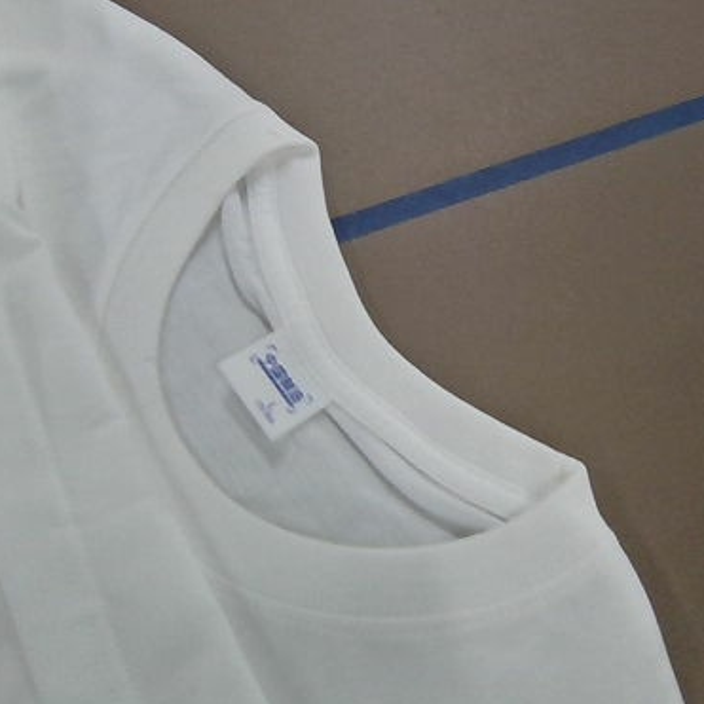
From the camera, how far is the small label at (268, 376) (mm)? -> 287 millimetres
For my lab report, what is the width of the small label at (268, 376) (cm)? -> 2.3 centimetres
